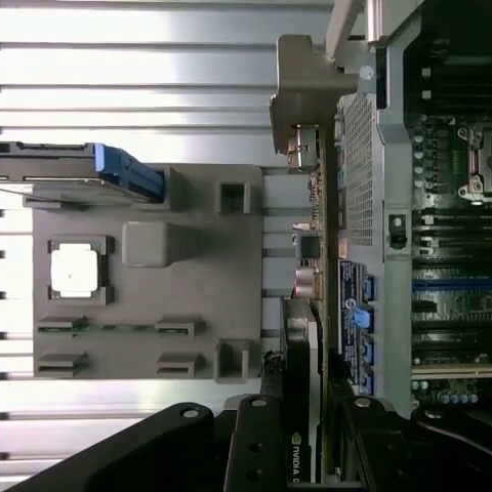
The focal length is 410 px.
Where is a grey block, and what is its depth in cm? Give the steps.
Pixel: (170, 312)
Endpoints: (34, 273), (261, 273)
Apparent size = 261 − 34 = 227 px
Real size ≈ 21.8 cm
Depth = focal length × real size ÷ apparent size = 410 × 21.8 ÷ 227 = 39.4 cm
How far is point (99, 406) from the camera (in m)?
0.396
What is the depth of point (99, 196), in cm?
30.5
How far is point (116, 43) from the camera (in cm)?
38.8
